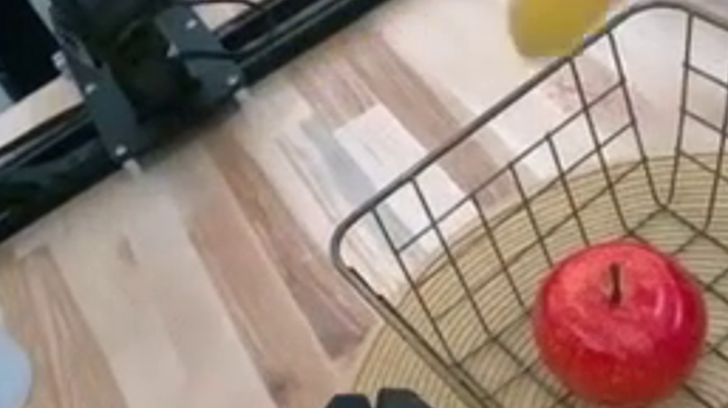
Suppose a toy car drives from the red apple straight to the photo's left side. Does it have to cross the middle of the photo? yes
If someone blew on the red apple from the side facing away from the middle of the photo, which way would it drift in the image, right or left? left
